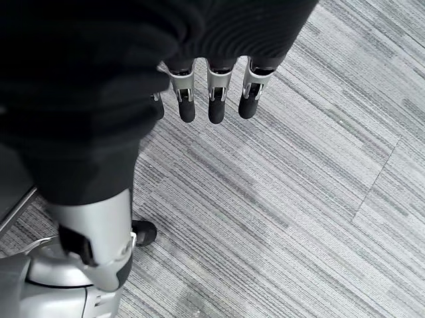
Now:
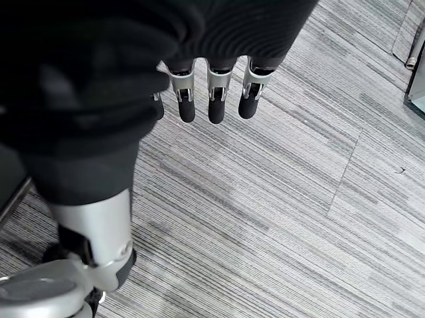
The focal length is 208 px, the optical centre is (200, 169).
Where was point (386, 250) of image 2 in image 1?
[410, 266]
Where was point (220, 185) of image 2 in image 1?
[243, 177]
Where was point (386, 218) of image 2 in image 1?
[415, 232]
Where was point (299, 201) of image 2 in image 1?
[324, 203]
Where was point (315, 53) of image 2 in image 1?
[358, 53]
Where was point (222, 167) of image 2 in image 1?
[248, 159]
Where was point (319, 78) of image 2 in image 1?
[361, 78]
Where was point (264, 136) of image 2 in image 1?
[295, 133]
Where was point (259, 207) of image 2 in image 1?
[281, 204]
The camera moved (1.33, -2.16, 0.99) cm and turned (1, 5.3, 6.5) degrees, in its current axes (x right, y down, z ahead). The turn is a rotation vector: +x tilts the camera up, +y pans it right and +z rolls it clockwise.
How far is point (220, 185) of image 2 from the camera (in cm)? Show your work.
In image 1: (243, 177)
Lens distortion: small
Without the rotation = (243, 177) rotated by (-1, -5.3, -6.5) degrees = (224, 177)
Parallax in y = 177 - 185 = -8 px, too small to triangulate
Depth ≈ 52.5 cm
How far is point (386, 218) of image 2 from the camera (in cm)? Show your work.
In image 1: (415, 232)
Lens distortion: small
Without the rotation = (415, 232) rotated by (-1, -5.3, -6.5) degrees = (385, 209)
Parallax in y = 209 - 218 = -9 px, too small to triangulate
Depth ≈ 57.6 cm
